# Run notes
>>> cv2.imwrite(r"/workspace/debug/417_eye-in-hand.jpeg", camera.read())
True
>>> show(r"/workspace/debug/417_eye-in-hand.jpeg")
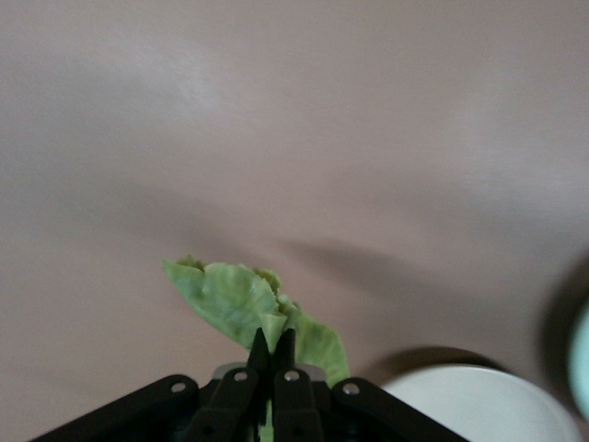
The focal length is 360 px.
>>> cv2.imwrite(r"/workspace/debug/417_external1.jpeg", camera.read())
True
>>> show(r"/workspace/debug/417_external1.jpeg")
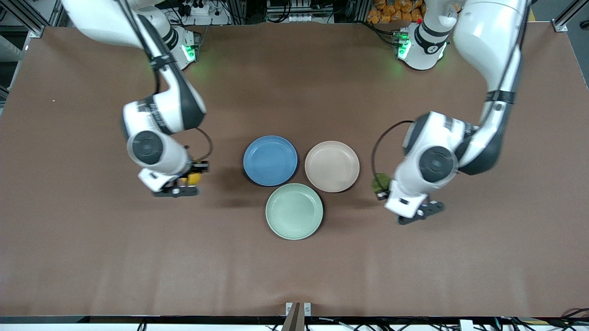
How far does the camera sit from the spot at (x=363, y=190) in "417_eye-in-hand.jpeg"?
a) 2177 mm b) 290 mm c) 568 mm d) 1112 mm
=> b) 290 mm
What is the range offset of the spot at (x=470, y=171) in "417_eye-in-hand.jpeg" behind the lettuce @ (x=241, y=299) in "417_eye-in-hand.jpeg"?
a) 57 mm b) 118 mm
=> b) 118 mm
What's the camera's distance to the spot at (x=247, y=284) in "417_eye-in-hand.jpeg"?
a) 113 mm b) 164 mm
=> b) 164 mm
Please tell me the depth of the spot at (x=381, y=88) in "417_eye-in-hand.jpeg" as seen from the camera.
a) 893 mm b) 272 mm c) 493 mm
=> b) 272 mm
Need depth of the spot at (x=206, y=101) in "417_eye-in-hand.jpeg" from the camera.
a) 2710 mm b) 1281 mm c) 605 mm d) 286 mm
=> d) 286 mm
